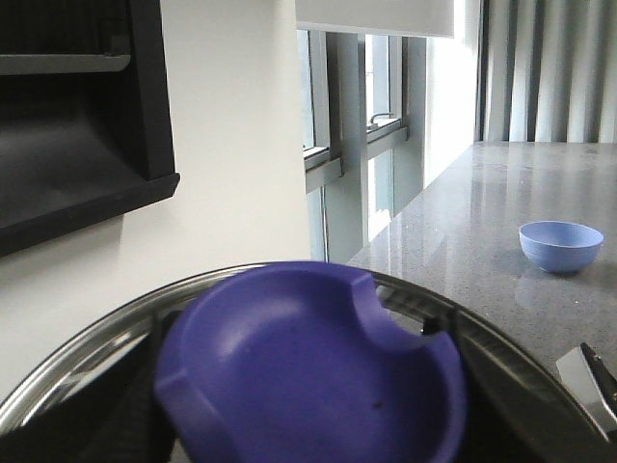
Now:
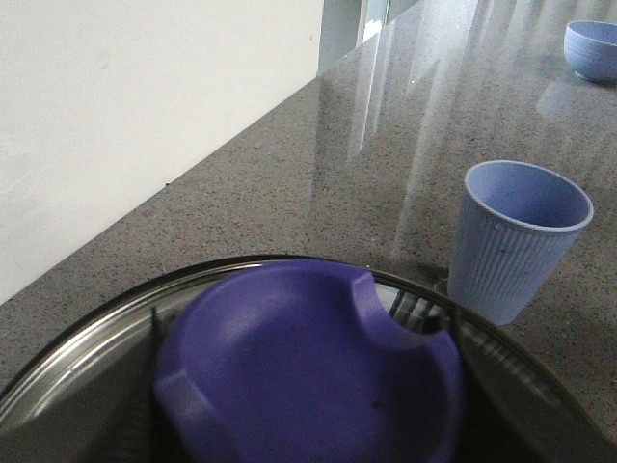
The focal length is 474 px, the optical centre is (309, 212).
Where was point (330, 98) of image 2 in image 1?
hidden
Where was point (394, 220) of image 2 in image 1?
hidden
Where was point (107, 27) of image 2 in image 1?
hidden
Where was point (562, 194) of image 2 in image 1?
hidden
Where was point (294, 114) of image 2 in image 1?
hidden
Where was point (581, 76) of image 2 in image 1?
[543, 269]
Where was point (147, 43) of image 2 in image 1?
hidden
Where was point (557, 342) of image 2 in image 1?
out of view
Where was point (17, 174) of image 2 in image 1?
hidden
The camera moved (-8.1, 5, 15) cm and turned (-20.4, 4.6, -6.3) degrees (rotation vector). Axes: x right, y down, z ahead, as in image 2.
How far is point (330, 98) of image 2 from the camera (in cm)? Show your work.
Same point in image 1: hidden, so can't triangulate
Estimated depth ≈ 65.6 cm
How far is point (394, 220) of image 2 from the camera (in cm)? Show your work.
Same point in image 1: hidden, so can't triangulate
Estimated depth ≈ 45.5 cm
